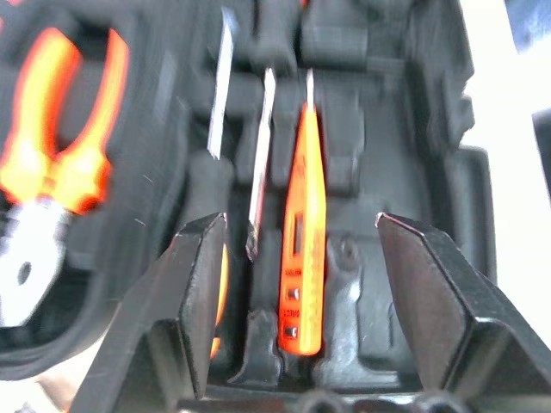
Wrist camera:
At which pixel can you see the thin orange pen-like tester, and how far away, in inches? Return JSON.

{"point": [301, 249], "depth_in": 5}

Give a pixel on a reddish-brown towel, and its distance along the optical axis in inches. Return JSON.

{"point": null, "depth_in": null}

